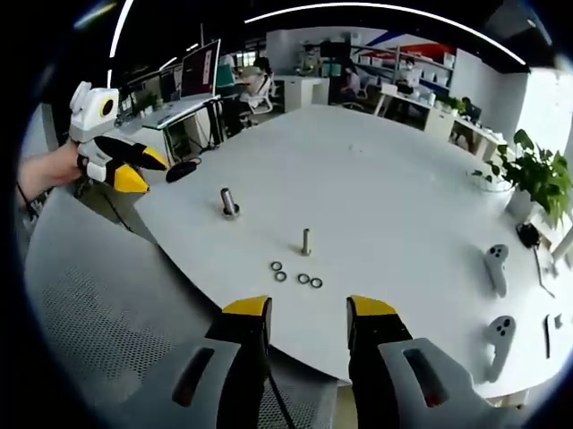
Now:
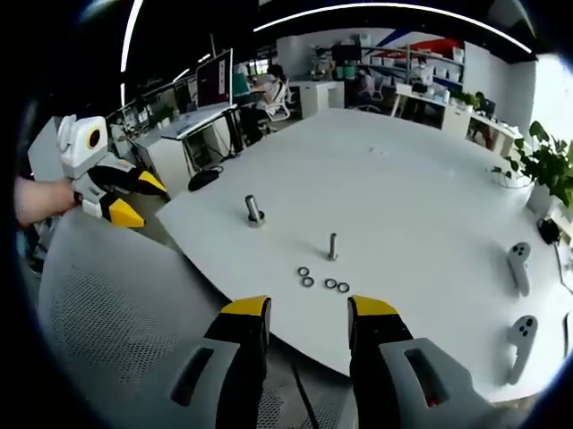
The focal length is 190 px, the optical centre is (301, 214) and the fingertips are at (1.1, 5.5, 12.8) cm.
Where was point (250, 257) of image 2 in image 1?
[224, 251]
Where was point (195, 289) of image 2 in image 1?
[169, 281]
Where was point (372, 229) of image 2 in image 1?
[347, 226]
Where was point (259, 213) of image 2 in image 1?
[234, 206]
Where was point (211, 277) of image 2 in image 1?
[183, 269]
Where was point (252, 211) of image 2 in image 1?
[227, 204]
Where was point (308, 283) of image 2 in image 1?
[281, 277]
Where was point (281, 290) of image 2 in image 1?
[255, 285]
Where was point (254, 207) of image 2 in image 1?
[229, 200]
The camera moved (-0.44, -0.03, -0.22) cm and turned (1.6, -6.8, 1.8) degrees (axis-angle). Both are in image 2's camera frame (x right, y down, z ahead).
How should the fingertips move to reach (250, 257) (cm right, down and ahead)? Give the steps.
In image 1: (224, 251)
Lens distortion: small
Without the rotation = (224, 251) rotated by (-1.6, 6.8, -1.8) degrees = (250, 257)
Disparity in x = 250 - 250 = 0 px, too small to triangulate
Depth by eye ~ 32.1 cm
Right of the camera ~ -9.1 cm
Down from the camera ~ 7.6 cm
From the fingertips = (right, down, depth) - fingertips = (-9.1, 7.6, 32.1) - (1.1, 5.5, 12.8) = (-10.2, 2.1, 19.3) cm
Is that point where the fingertips would close? no
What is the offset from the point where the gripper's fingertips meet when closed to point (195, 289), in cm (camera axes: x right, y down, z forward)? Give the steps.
In image 1: (169, 281)
Lens distortion: too large to triangulate
Depth by eye ~ 28.3 cm
Right of the camera ~ -19.1 cm
Down from the camera ~ 13.4 cm
From the fingertips = (right, down, depth) - fingertips = (-19.1, 13.4, 28.3) - (1.1, 5.5, 12.8) = (-20.2, 7.9, 15.5) cm
Is that point where the fingertips would close? no
